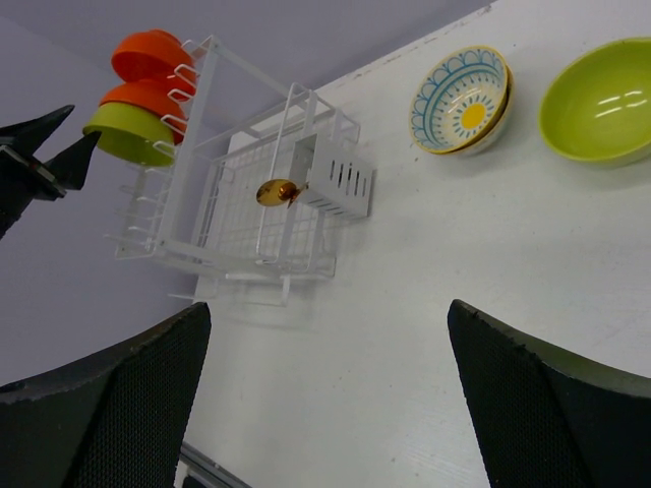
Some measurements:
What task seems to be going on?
A robot seems to be handling bowls at a dish rack.
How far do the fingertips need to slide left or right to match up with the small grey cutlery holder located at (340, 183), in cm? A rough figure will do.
right 1
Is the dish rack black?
No, the dish rack is white.
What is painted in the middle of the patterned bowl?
A yellow sun-like or flower-like design is painted in its center.
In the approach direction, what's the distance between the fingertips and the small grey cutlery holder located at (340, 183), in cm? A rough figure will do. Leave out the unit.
33
